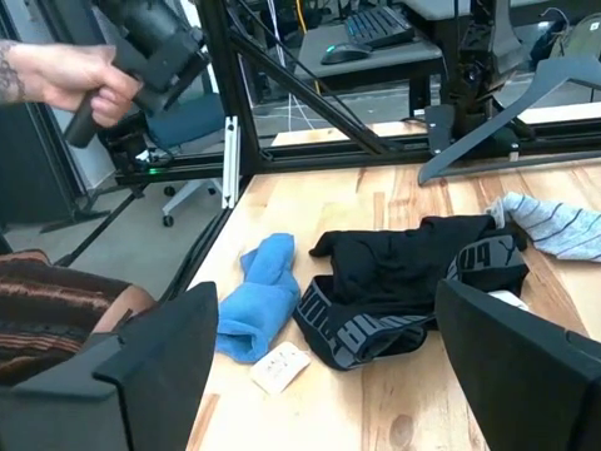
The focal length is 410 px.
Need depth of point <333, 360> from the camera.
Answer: 34.3 centimetres
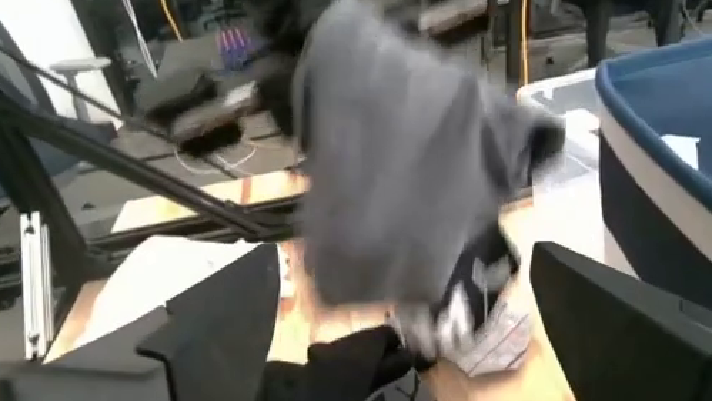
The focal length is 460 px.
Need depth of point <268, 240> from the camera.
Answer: 58.6 centimetres
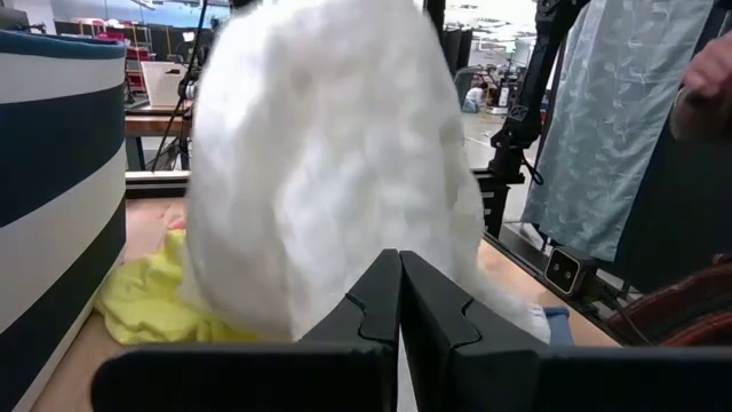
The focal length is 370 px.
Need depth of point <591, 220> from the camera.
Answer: 234.2 centimetres
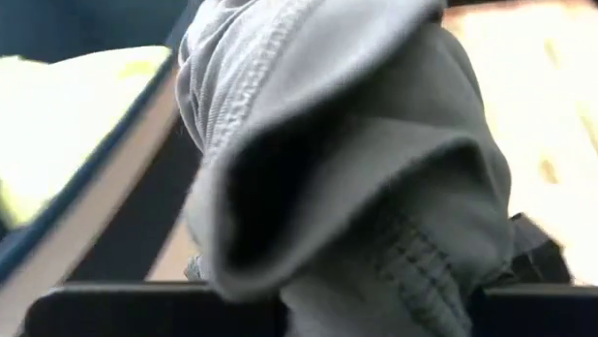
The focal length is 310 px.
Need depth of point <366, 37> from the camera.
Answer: 6.1 centimetres
